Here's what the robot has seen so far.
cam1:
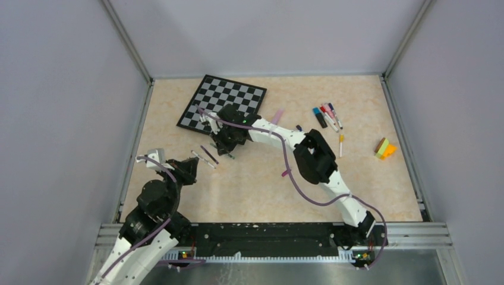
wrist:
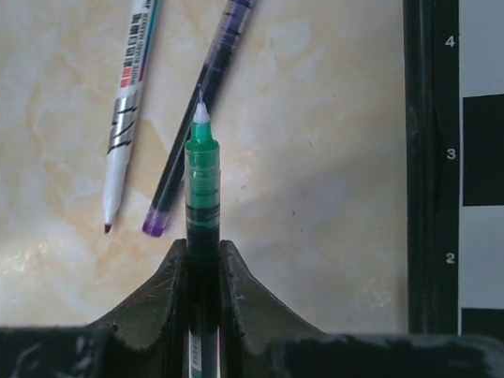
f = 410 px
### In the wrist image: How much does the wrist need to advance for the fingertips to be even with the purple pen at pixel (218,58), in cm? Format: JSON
{"estimate_cm": 6.2}

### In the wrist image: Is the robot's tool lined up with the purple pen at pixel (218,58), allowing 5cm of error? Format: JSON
{"estimate": true}

